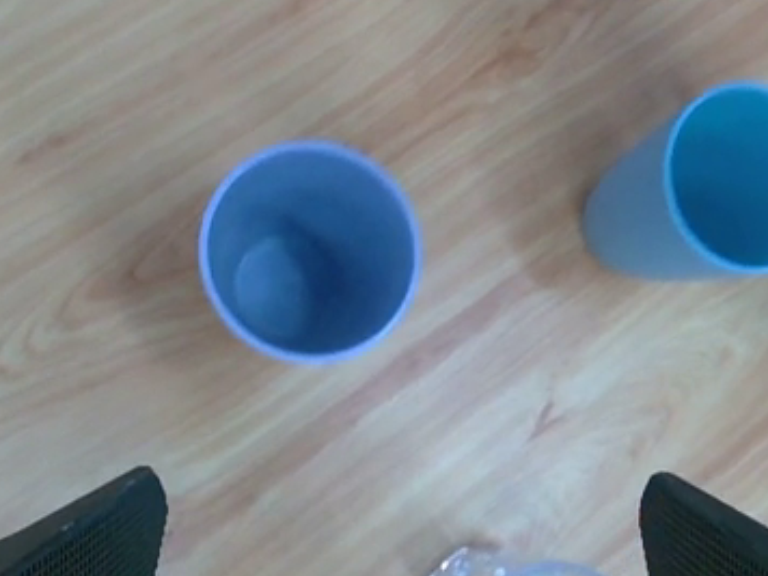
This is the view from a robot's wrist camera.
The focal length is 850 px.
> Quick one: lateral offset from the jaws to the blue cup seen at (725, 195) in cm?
15.3 cm right.
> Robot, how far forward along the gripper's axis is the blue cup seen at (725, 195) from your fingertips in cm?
24.9 cm.
